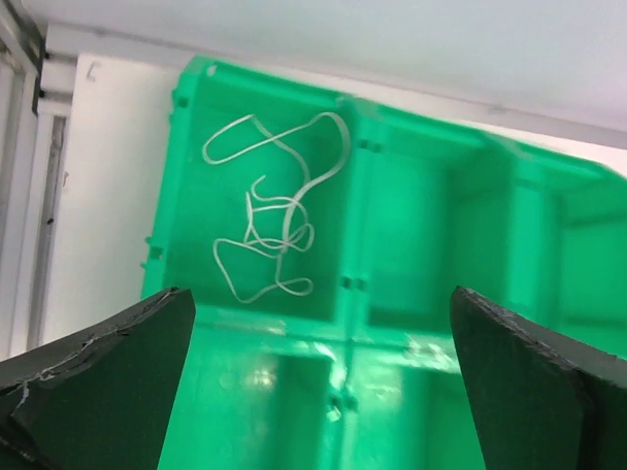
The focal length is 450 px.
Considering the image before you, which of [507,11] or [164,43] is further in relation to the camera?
[164,43]

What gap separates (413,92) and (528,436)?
36.4 cm

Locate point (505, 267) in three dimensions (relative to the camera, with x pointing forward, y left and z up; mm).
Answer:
(300, -133, -23)

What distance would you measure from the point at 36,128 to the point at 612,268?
465 mm

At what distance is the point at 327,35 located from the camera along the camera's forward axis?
1.094 feet

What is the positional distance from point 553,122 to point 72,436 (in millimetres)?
484

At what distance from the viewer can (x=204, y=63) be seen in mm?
295

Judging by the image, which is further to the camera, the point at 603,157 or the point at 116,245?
the point at 603,157

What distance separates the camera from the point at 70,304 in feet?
0.995

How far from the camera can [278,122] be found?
333mm

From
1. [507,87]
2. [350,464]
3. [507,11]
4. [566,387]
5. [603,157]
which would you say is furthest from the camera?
[603,157]

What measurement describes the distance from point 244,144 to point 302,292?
0.386 ft

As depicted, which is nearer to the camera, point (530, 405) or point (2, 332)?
point (530, 405)

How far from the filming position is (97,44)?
0.340m

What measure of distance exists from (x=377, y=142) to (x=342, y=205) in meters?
0.047

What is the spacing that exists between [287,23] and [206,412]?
0.283 metres

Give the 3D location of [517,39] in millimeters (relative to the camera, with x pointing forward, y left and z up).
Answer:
(323, -151, 144)

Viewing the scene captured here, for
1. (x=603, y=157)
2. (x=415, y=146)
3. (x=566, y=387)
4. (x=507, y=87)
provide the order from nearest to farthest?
(x=566, y=387) < (x=415, y=146) < (x=507, y=87) < (x=603, y=157)

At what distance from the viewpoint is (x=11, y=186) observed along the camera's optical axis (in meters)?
0.334

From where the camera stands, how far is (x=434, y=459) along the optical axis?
13.28 inches

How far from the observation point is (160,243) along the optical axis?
24.5cm

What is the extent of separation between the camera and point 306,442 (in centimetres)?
27.0

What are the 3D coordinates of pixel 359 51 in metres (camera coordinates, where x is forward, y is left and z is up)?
(0.351, -0.037, 0.145)
